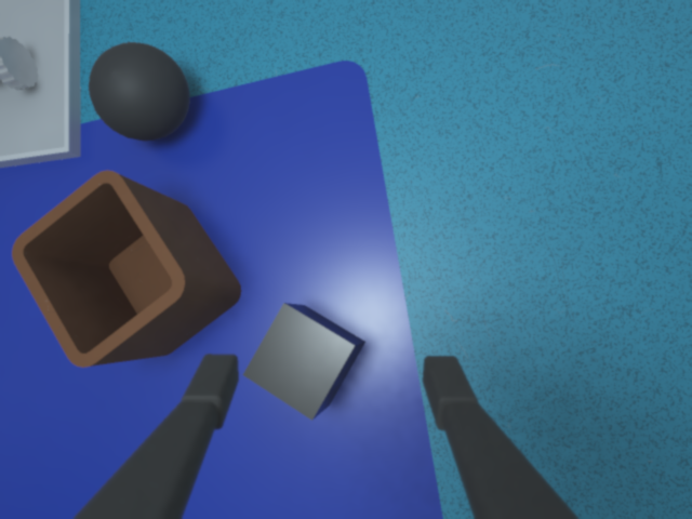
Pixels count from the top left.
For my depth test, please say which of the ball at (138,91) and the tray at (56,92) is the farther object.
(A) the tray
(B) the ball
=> (A) the tray
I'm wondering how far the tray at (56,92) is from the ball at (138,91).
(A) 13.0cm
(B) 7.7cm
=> (A) 13.0cm
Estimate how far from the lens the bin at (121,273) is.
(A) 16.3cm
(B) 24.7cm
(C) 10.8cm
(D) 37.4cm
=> (D) 37.4cm
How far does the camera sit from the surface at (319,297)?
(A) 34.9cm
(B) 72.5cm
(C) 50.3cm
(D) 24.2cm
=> (A) 34.9cm
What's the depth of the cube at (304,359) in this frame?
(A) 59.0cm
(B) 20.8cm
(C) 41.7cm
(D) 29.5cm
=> (D) 29.5cm
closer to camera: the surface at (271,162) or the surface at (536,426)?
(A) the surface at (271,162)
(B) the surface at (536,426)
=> (B) the surface at (536,426)
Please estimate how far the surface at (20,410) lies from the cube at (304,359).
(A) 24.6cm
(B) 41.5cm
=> (A) 24.6cm
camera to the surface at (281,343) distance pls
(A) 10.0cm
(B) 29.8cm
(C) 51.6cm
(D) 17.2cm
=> (B) 29.8cm
